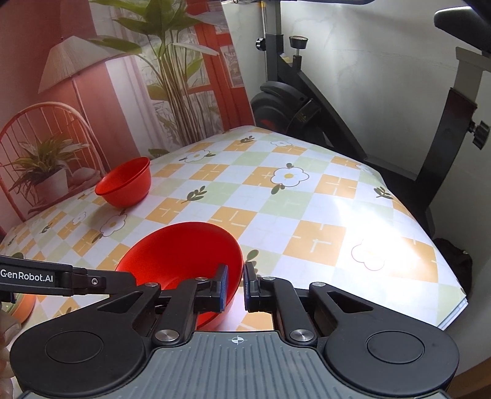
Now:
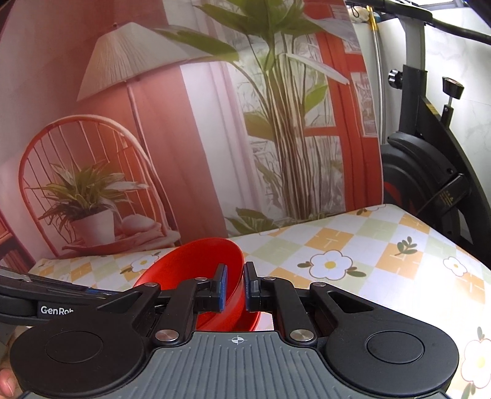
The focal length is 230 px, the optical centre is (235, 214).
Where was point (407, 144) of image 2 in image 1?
[273, 88]
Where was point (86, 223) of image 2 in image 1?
[47, 183]
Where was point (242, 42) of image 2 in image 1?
[144, 40]
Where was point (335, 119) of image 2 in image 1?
[210, 79]
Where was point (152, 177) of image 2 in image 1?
[91, 138]
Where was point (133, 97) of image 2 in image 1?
[76, 86]
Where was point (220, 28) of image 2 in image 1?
[130, 33]
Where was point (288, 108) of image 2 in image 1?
[175, 78]
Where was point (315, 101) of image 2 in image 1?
[193, 70]
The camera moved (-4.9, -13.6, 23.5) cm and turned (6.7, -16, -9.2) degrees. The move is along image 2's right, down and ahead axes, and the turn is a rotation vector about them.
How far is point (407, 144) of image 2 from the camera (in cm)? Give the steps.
Match in image 1: (273, 88)
Lens distortion: too large to triangulate
Depth by eye ~ 43.3 cm
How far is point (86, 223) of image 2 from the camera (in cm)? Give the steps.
Match in image 1: (47, 183)
Lens distortion: too large to triangulate
Depth by eye ~ 50.4 cm
